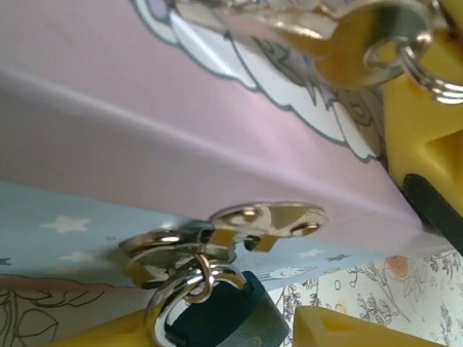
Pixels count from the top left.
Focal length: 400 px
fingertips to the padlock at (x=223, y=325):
14 millimeters.
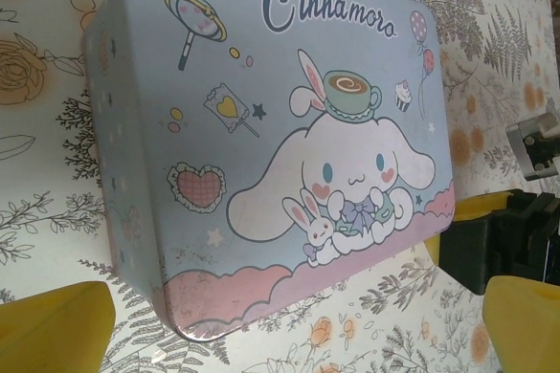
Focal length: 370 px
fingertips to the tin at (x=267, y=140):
59 millimeters.
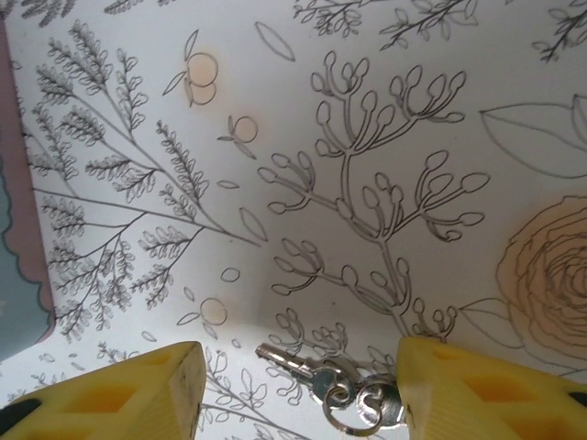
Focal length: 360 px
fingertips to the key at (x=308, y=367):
12 millimeters.
